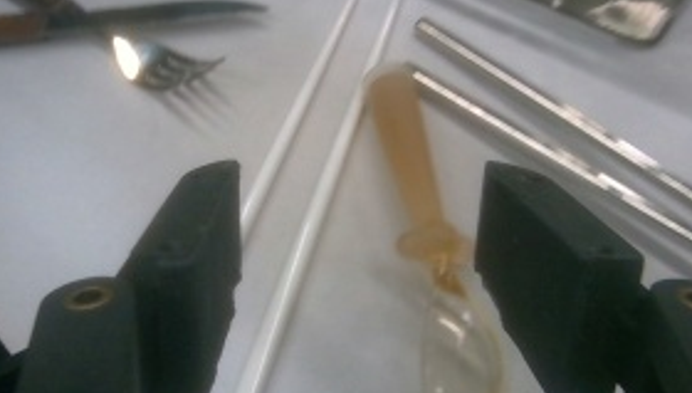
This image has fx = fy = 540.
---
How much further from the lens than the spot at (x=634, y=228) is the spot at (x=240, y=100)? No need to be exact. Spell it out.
three centimetres

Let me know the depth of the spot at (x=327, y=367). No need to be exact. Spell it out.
sixteen centimetres

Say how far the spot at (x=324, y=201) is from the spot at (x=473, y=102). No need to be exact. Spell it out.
seven centimetres

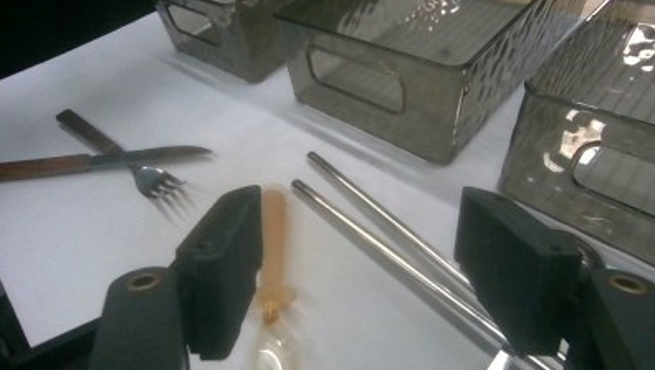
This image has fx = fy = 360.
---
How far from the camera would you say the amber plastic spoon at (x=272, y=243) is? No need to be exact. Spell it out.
twenty-one centimetres

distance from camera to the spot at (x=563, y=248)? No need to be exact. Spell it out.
seven centimetres

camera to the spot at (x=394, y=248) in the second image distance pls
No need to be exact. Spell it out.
twenty-one centimetres

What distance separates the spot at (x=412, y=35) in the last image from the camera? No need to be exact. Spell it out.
thirty-six centimetres

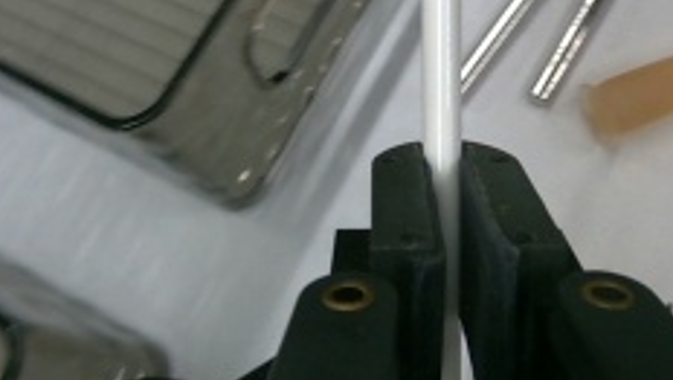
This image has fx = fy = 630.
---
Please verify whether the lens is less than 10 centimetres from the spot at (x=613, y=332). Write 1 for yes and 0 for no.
1

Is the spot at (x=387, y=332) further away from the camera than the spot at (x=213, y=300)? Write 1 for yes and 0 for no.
0

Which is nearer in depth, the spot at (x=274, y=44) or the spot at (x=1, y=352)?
the spot at (x=1, y=352)

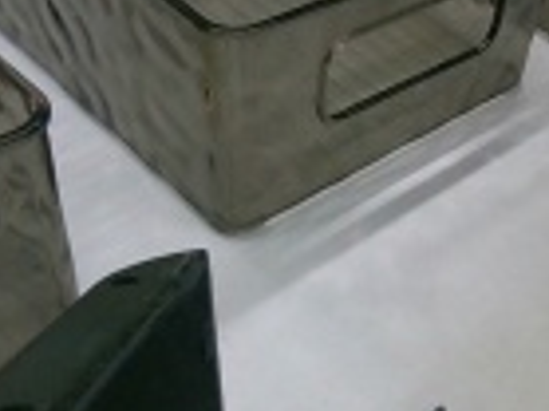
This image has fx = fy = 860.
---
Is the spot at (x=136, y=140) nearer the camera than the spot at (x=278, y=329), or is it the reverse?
the spot at (x=278, y=329)

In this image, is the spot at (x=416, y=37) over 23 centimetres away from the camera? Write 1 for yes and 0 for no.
1

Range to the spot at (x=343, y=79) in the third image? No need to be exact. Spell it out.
twenty-two centimetres

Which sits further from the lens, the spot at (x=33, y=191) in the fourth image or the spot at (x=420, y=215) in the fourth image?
the spot at (x=420, y=215) in the fourth image

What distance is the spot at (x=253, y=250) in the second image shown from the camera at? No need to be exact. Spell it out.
nine centimetres

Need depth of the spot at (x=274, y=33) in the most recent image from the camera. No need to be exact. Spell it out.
twenty-three centimetres

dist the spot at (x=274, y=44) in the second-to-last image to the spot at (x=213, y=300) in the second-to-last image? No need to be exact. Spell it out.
nine centimetres

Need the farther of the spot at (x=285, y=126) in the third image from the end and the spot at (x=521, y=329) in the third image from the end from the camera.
the spot at (x=285, y=126) in the third image from the end

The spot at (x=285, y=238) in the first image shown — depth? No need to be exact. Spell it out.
nineteen centimetres

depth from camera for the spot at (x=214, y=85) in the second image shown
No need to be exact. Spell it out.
thirty-five centimetres

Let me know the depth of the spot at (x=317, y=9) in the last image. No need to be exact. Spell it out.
twenty-four centimetres

